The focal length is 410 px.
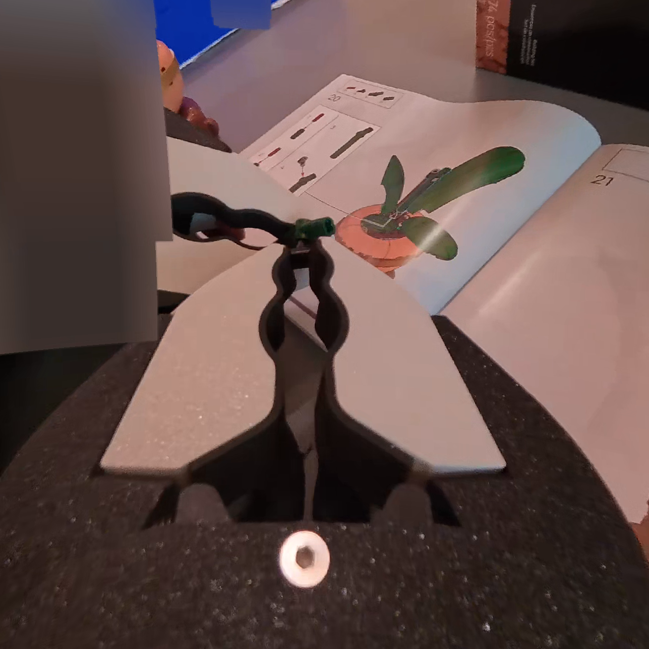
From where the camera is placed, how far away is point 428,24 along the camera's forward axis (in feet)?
1.02

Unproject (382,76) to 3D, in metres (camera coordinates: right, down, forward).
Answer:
(0.043, -0.191, 0.291)

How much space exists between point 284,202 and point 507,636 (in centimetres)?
14.0

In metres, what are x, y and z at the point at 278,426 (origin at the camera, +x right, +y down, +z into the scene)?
(-0.009, 0.017, 0.075)

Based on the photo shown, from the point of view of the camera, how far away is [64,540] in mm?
57

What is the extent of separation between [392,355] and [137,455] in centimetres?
5.0

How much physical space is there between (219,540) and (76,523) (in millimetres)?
22

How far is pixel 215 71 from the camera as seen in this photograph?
37.4 centimetres

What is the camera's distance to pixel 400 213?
0.20 metres

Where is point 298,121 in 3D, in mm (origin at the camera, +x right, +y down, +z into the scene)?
(-20, -155, 290)

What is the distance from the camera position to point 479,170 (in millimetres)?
199

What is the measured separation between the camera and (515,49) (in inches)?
9.28

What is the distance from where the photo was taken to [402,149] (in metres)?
0.24

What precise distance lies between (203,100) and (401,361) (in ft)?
1.20

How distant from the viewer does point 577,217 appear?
18.8 centimetres

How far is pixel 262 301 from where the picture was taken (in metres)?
0.10

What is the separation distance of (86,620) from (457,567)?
0.04 meters

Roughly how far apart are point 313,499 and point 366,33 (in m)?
0.37
